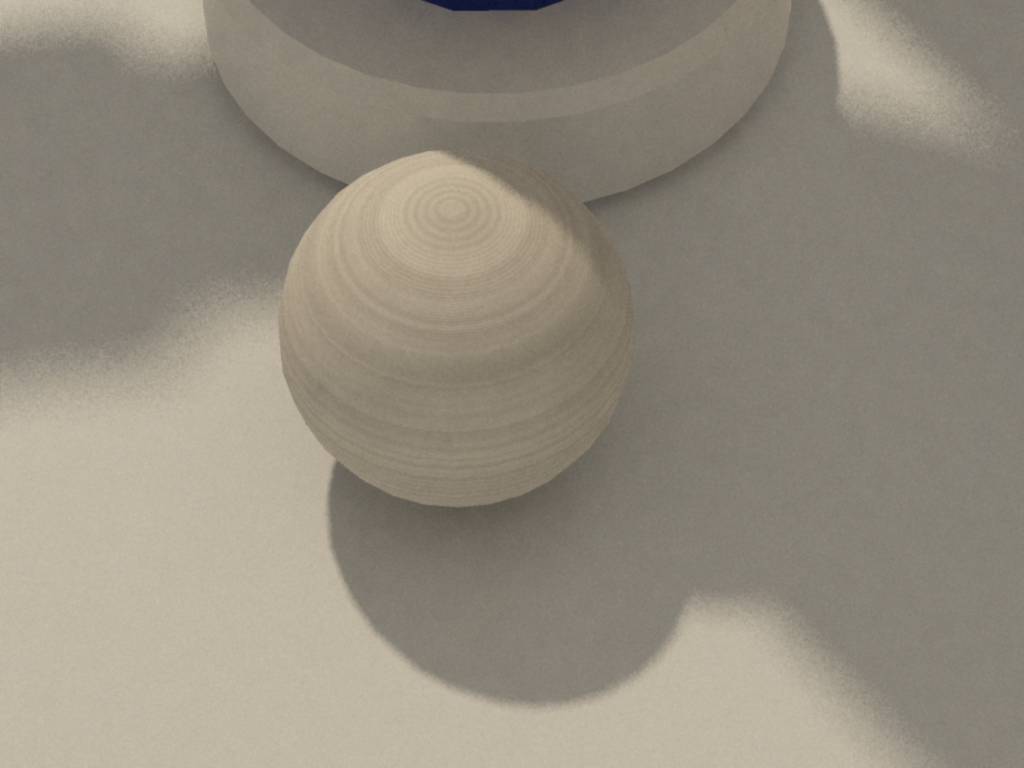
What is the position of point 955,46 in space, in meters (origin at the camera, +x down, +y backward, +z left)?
(-0.074, -0.640, -0.097)

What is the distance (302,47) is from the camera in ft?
1.945

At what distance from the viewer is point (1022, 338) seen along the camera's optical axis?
1.931 feet

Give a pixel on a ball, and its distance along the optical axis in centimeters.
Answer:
(456, 328), 51.5 centimeters

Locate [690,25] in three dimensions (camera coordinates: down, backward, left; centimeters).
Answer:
(-7.3, -59.5, -3.6)

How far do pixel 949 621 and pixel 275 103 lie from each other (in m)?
0.177

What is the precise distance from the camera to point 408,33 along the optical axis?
0.594 m

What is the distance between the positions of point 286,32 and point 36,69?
0.072 metres

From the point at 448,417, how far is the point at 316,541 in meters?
0.054

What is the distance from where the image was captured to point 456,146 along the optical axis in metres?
0.591

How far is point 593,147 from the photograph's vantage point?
1.952 feet

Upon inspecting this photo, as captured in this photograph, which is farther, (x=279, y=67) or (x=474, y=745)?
(x=279, y=67)

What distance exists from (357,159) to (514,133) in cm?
3.6

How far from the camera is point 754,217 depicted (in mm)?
609

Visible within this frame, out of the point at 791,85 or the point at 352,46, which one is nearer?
the point at 352,46

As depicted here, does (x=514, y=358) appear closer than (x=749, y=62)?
Yes

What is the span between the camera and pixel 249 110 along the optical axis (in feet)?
2.035

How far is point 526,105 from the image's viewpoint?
0.584 m
